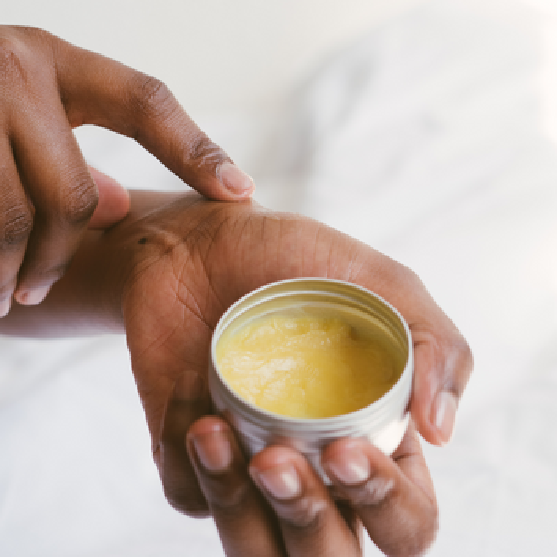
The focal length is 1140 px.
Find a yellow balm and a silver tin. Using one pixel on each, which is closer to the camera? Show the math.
Yellow balm: at (307, 365), depth ≈ 39.7 cm
Silver tin: at (326, 428), depth ≈ 35.1 cm
Comparison: 35.1 < 39.7
Answer: silver tin
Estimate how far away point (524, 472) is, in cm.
51.8
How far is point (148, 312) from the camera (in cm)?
46.7
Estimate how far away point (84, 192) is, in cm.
45.1
